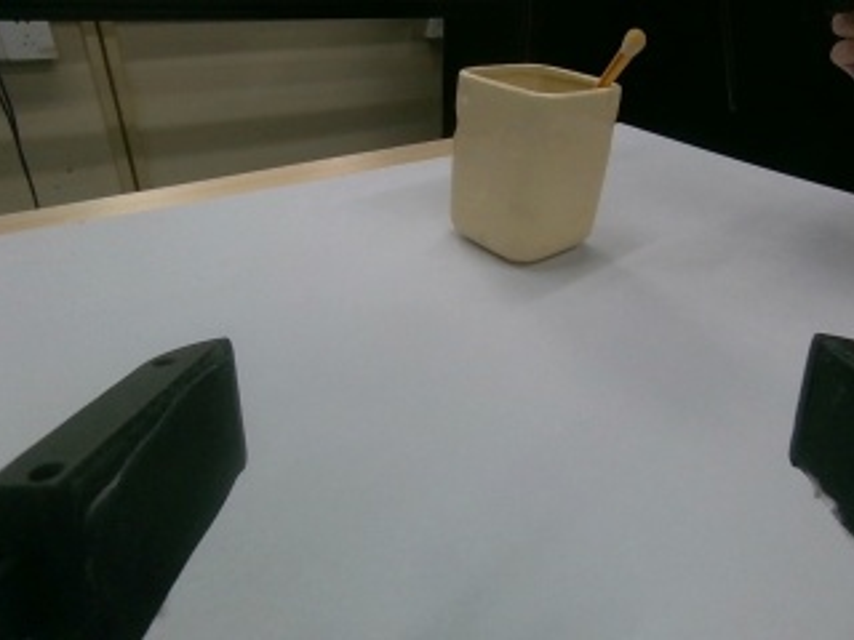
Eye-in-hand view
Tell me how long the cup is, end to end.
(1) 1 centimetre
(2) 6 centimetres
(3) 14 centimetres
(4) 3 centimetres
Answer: (3) 14 centimetres
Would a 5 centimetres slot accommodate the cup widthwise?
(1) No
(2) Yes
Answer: (1) No
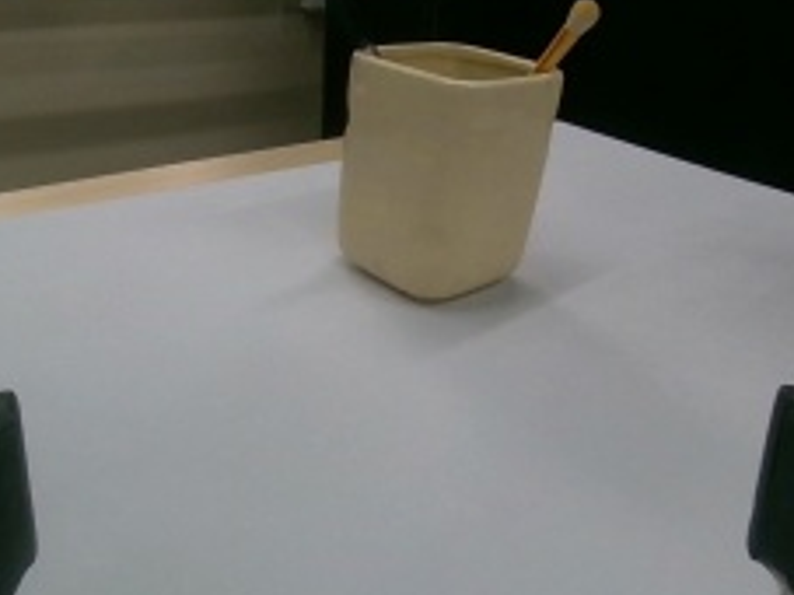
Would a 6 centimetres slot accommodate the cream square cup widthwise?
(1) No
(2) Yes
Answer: (1) No
